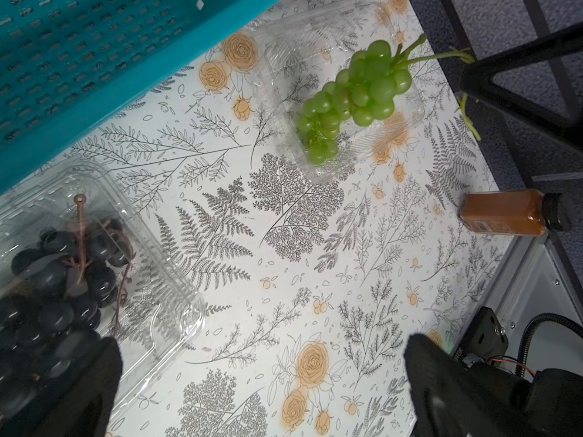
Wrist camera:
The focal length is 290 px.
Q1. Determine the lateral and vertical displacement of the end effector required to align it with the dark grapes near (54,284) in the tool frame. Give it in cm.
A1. 12.6 centimeters left, then 4.6 centimeters down.

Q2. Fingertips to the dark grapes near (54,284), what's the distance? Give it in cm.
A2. Approx. 15.3 centimeters.

